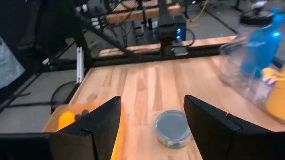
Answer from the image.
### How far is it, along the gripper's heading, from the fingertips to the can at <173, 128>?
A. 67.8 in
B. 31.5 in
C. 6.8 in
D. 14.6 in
C.

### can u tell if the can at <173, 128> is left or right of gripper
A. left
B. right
B.

